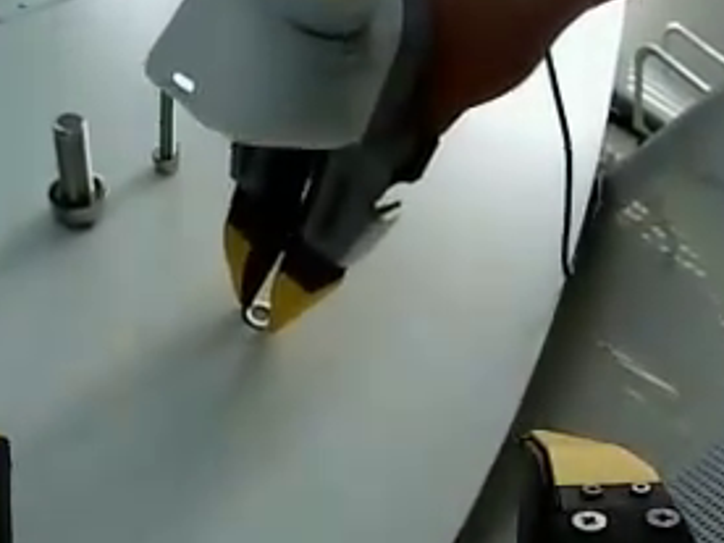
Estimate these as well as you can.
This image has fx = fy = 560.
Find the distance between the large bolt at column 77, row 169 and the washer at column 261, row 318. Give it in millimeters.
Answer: 127
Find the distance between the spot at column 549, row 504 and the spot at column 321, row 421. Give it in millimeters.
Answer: 173
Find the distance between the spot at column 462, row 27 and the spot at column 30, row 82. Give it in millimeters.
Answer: 361
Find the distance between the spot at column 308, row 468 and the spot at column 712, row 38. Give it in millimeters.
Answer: 2745
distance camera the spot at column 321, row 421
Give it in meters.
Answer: 0.254
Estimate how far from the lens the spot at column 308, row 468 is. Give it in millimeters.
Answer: 236
